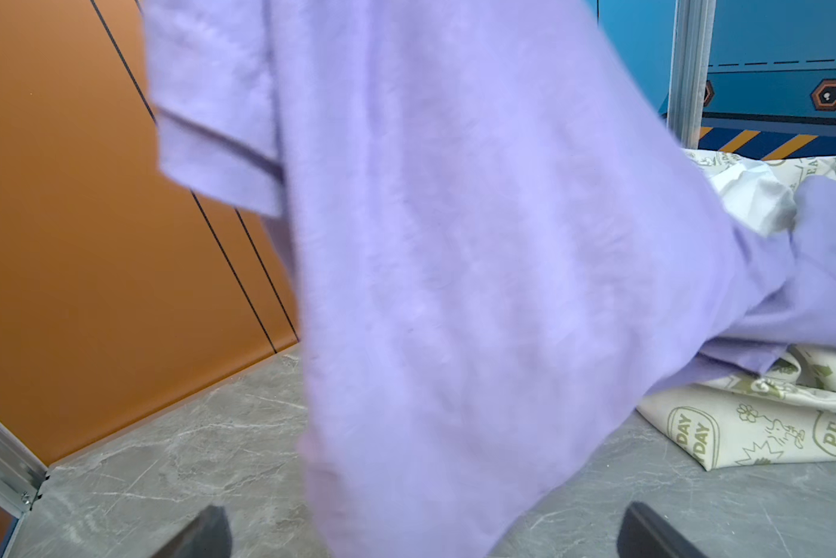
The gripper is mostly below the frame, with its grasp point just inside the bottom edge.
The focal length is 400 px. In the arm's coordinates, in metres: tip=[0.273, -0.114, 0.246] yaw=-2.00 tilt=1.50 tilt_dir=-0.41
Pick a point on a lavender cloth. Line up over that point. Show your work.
Lavender cloth: at (527, 261)
Going straight down, the gripper lands: below the image
Error right in the image ≈ 0.044 m
Error up in the image ≈ 0.084 m
Image right, in the arm's axes = (cos(yaw), sin(yaw)) = (cos(-2.00), sin(-2.00)) = (-0.416, -0.909)
Image up, in the arm's axes = (-sin(yaw), cos(yaw)) = (0.909, -0.416)
Move = error right × image right + error up × image up = 0.044 × (-0.416, -0.909) + 0.084 × (0.909, -0.416) = (0.058, -0.075) m
New position = tip + move = (0.273, -0.114) + (0.058, -0.075) = (0.331, -0.189) m
Distance to move = √(0.058² + (-0.075)²) = 0.095 m
Lined up before the move (within 0.02 m)? 0.095 ≥ 0.02, so no
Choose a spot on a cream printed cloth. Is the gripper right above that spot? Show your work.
Cream printed cloth: at (833, 405)
Going straight down, the gripper lands: below the image
Error right in the image ≈ 0.247 m
Error up in the image ≈ 0.141 m
Image right, in the arm's axes = (cos(yaw), sin(yaw)) = (cos(-2.00), sin(-2.00)) = (-0.416, -0.909)
Image up, in the arm's axes = (-sin(yaw), cos(yaw)) = (0.909, -0.416)
Move = error right × image right + error up × image up = 0.247 × (-0.416, -0.909) + 0.141 × (0.909, -0.416) = (0.025, -0.283) m
New position = tip + move = (0.273, -0.114) + (0.025, -0.283) = (0.298, -0.397) m
Distance to move = √(0.025² + (-0.283)²) = 0.284 m
Lined up (within 0.02 m)? 0.284 ≥ 0.02, so no
